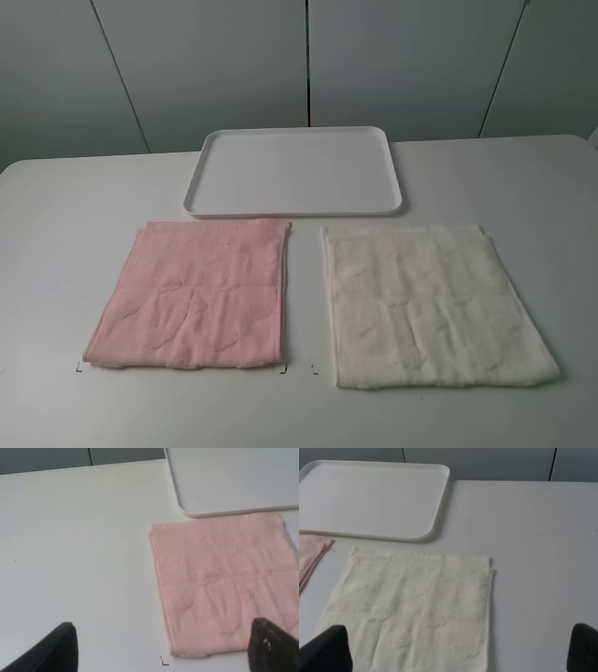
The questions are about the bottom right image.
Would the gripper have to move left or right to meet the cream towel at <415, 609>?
Left.
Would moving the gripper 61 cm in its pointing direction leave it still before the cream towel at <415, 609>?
No.
